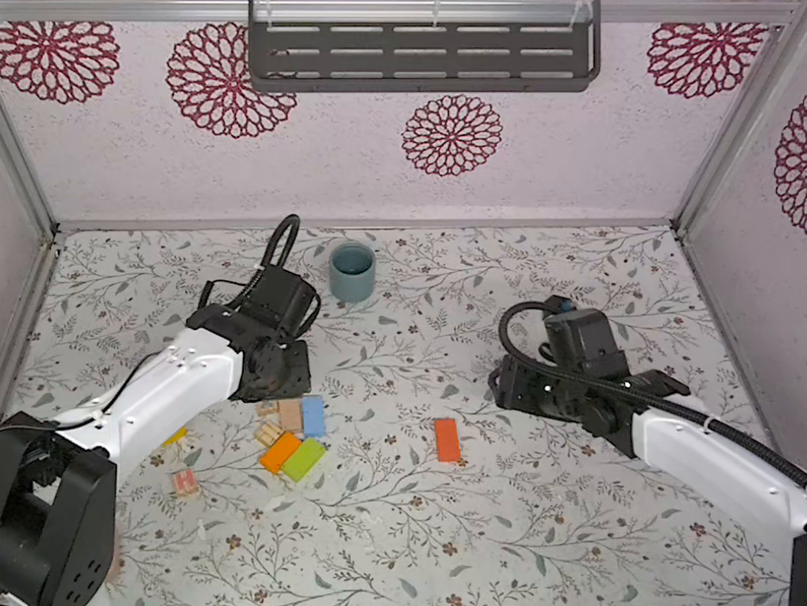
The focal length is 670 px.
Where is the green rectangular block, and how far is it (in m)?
(299, 464), 0.936 m
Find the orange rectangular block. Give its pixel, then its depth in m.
(285, 446), 0.956 m
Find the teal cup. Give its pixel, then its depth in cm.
(352, 278), 110.4 cm
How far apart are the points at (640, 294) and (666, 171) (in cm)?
23.8
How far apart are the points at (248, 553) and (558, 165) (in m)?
0.822
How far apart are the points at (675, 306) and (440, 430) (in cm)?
47.8
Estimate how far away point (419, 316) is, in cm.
111.3
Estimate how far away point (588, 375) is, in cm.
68.7
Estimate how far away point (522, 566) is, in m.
0.855
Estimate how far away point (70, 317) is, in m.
1.113
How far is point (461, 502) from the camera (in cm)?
90.9
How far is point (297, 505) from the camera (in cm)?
90.8
